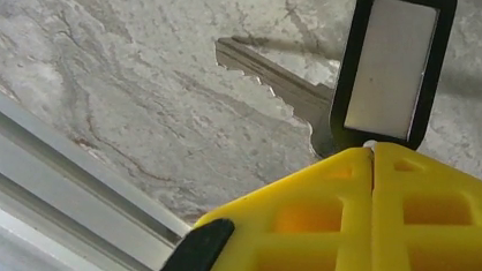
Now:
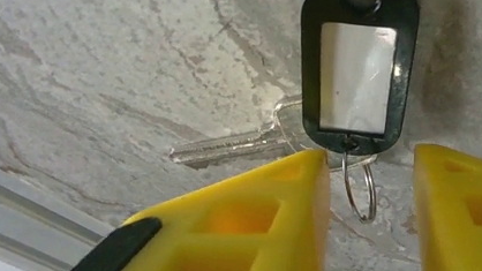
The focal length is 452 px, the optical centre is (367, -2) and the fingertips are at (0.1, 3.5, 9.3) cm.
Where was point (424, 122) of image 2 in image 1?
[448, 103]
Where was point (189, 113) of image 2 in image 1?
[248, 91]
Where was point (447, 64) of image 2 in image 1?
[469, 49]
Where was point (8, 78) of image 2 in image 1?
[101, 55]
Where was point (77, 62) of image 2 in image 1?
[162, 42]
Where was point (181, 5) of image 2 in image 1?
out of view
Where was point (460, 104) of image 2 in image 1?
[479, 86]
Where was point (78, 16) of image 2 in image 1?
[171, 1]
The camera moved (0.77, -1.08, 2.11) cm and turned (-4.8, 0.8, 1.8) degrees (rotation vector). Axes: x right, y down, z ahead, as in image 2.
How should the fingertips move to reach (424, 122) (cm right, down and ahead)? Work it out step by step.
In image 1: (448, 103)
Lens distortion: small
Without the rotation = (448, 103) rotated by (4.8, -0.8, -1.8) degrees = (443, 61)
Disparity in y = 61 - 122 = -61 px
Pixels from centre = 61 - (-2) = 63 px
Depth = (focal length × move down - pixels from centre × move ahead) / disparity = (452 × (-1.08) - 63 × 2.11) / (-61) = (-488.16 - 132.93) / (-61) = -621.09 / (-61) = 10.2 cm
Right of the camera = (x - centre x) × depth / focal length = (424 - 367) × 10.2 / 452 = 1.3 cm
Down from the camera = (y - centre y) × depth / focal length = (122 - (-2)) × 10.2 / 452 = 2.8 cm
From the fingertips = (right, down, depth) - fingertips = (1.3, 2.8, 10.2) - (0.1, 3.5, 9.3) = (1.2, -0.7, 0.9) cm
Between the fingers? maybe
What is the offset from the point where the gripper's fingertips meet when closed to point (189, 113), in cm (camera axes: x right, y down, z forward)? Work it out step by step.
In image 1: (248, 91)
Lens distortion: small
Without the rotation = (248, 91) rotated by (4.8, -0.8, -1.8) degrees = (245, 56)
Disparity in y = 56 - 113 = -57 px
Pixels from centre = 56 - (-2) = 58 px
Depth = (focal length × move down - pixels from centre × move ahead) / disparity = (452 × (-1.08) - 58 × 2.11) / (-57) = (-488.16 - 122.38) / (-57) = -610.54 / (-57) = 10.7 cm
Right of the camera = (x - centre x) × depth / focal length = (189 - 367) × 10.7 / 452 = -4.2 cm
Down from the camera = (y - centre y) × depth / focal length = (113 - (-2)) × 10.7 / 452 = 2.7 cm
From the fingertips = (right, down, depth) - fingertips = (-4.2, 2.7, 10.7) - (0.1, 3.5, 9.3) = (-4.3, -0.8, 1.4) cm
Between the fingers? no
